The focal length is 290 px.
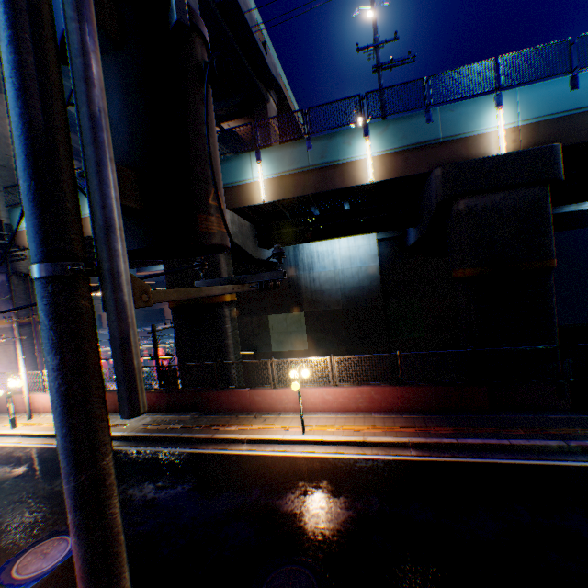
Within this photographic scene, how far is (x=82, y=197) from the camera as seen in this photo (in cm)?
1686

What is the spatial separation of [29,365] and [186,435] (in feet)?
47.0

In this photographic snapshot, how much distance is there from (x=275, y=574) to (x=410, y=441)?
5.37 meters

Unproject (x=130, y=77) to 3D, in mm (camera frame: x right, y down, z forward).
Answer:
(-985, -1307, 1776)

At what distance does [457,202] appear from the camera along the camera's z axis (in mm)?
11656

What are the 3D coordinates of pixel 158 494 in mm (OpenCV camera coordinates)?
(-3824, 5665, 8297)

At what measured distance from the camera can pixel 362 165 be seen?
43.0ft

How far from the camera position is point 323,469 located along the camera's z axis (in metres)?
8.60

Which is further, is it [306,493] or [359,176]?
[359,176]

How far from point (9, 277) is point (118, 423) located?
9.19 meters

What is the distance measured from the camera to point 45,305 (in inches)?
50.1

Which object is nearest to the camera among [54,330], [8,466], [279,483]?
[54,330]

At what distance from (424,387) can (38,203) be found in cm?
1185

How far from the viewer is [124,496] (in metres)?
8.39

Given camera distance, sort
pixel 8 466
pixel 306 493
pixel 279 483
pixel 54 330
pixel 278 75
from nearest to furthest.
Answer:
1. pixel 54 330
2. pixel 306 493
3. pixel 279 483
4. pixel 8 466
5. pixel 278 75

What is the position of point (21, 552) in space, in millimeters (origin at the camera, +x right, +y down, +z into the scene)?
(-6323, 6003, 6824)

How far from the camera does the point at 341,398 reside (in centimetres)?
1158

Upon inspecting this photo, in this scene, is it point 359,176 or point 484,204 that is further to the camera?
point 359,176

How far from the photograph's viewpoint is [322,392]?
11.8 meters

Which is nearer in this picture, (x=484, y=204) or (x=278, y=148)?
(x=484, y=204)

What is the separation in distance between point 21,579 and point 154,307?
6392 centimetres

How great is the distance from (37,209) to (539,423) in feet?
42.0

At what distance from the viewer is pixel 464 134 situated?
1205cm
